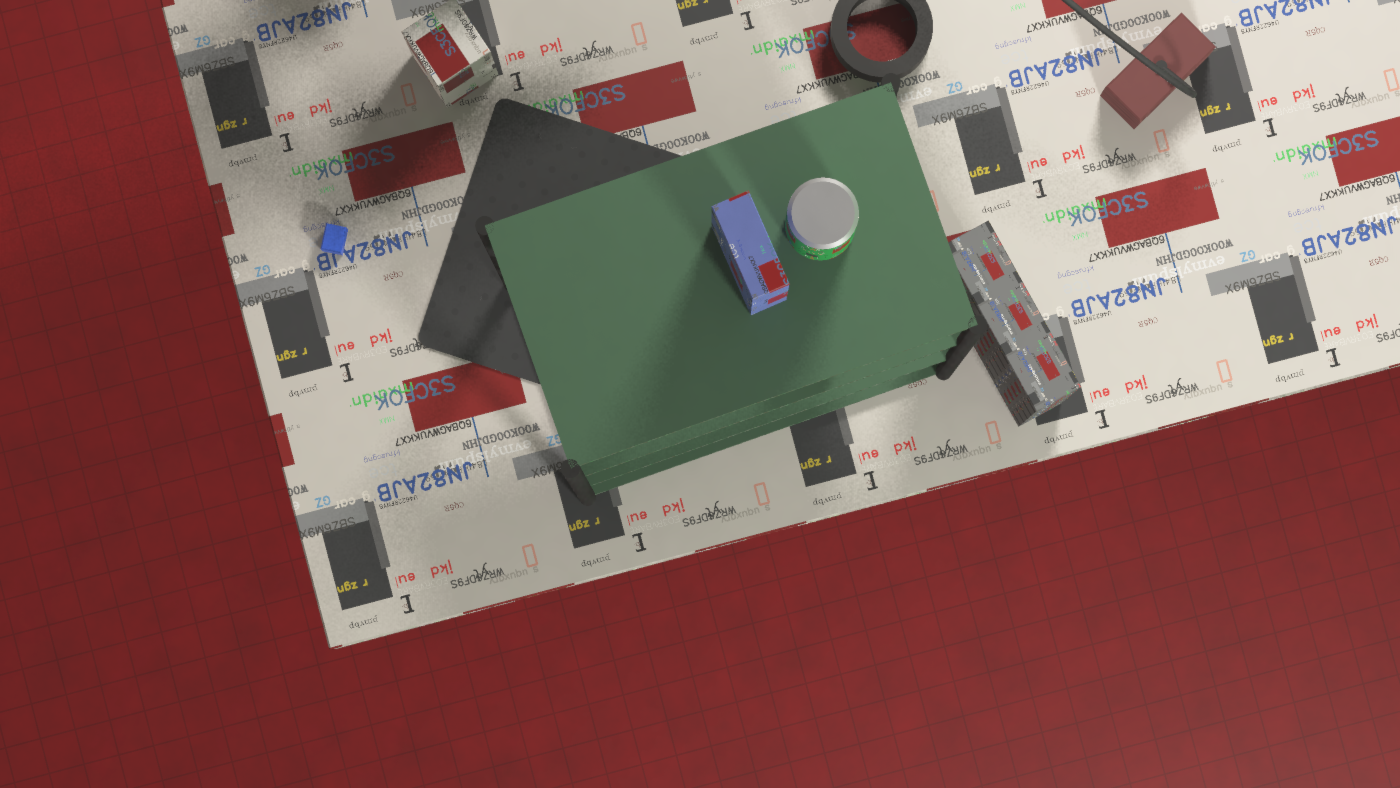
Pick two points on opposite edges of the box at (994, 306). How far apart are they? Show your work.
Actual span ~ 19.9 cm
Edges: (956, 238), (1050, 408)
Apparent span = sqrt((1050 - 956)**2 + (408 - 238)**2) = 194 px
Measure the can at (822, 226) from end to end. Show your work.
Actual span ~ 7.5 cm
Edges: (822, 178), (822, 259)
Apparent span = 259 - 178 = 81 px
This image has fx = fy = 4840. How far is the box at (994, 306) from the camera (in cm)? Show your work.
Depth = focal length * actual span / apparent span = 4840 * 19.9 / 194 = 496.5 cm
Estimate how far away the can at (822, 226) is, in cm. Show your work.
Depth = focal length * actual span / apparent span = 4840 * 7.5 / 81 = 448.1 cm
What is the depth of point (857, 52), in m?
5.186
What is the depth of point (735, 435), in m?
5.194
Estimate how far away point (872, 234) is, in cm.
455.5
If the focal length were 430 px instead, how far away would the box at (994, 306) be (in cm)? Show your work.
Depth = focal length * actual span / apparent span = 430 * 19.9 / 194 = 44.1 cm
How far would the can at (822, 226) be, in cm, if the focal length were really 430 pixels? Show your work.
Depth = focal length * actual span / apparent span = 430 * 7.5 / 81 = 39.8 cm
